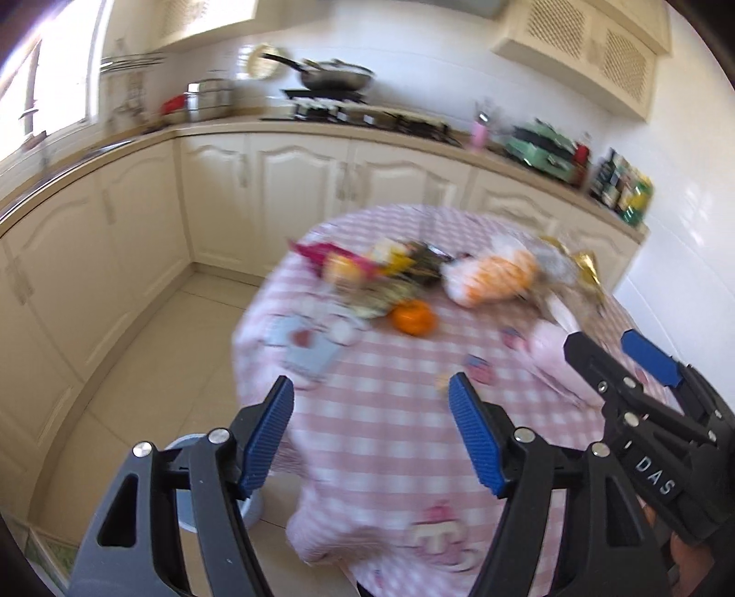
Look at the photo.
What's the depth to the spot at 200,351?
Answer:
101.0 centimetres.
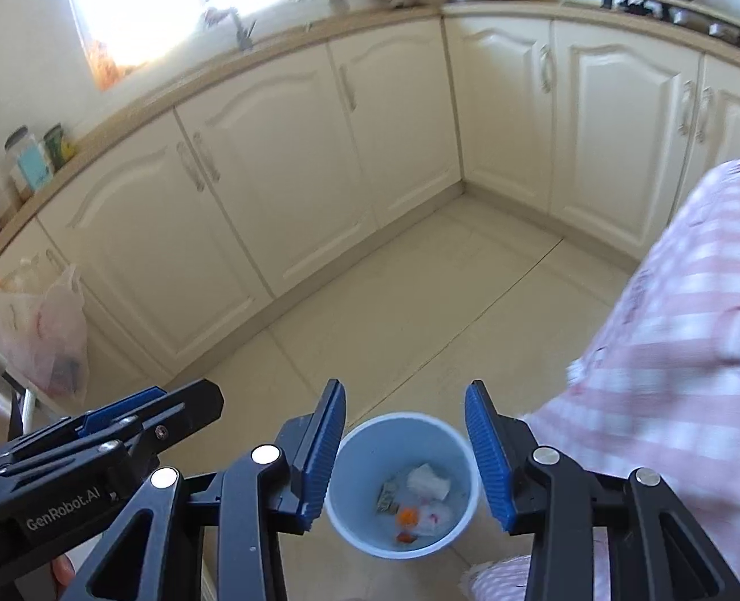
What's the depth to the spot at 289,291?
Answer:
115.5 centimetres.
